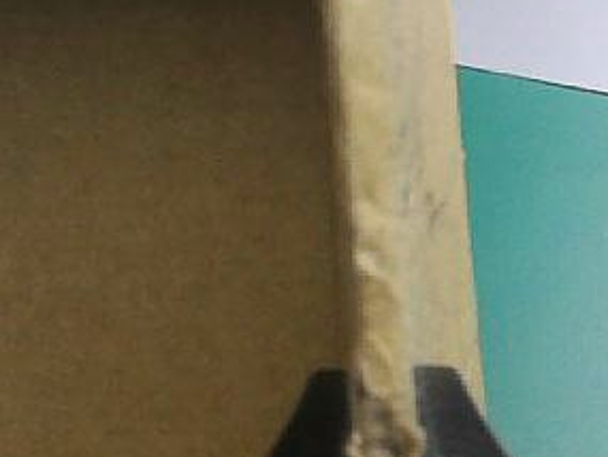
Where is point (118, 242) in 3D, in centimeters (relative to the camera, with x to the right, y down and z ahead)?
(-4.2, 0.3, 24.1)

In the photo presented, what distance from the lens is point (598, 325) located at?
1.718 feet

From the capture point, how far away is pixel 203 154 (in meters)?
0.231

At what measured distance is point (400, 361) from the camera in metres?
0.097

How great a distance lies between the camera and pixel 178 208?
0.235 m

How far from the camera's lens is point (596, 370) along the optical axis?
511mm

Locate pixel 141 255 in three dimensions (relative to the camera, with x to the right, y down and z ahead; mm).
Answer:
(-36, 6, 239)

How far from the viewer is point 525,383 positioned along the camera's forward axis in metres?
0.516

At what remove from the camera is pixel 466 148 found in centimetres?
60.5

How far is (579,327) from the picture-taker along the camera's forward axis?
0.525 m

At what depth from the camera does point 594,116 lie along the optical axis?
59.6cm
